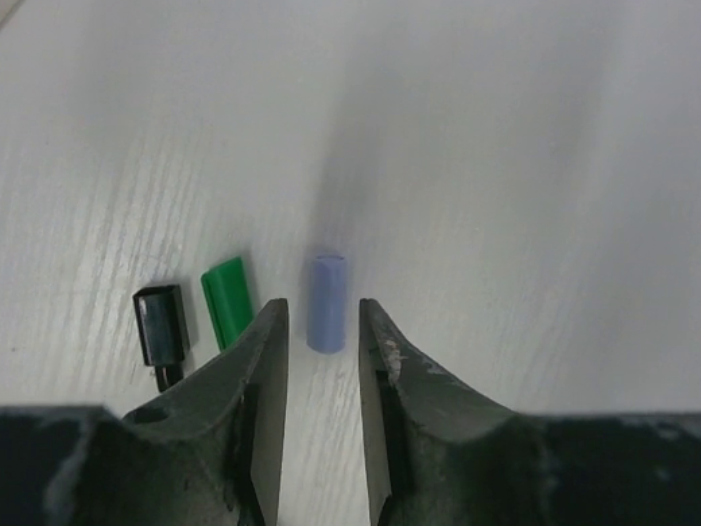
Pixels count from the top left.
What's the z-distance of pixel (x=308, y=97) from the camera? Answer: About 16.3 cm
Range to pixel (x=51, y=112)? Answer: About 15.4 cm
What's the distance between pixel (x=298, y=287) and pixel (x=142, y=8)? Answer: About 9.8 cm
Am I right that pixel (x=667, y=115) is closer to the camera than pixel (x=142, y=8), or not? Answer: Nope
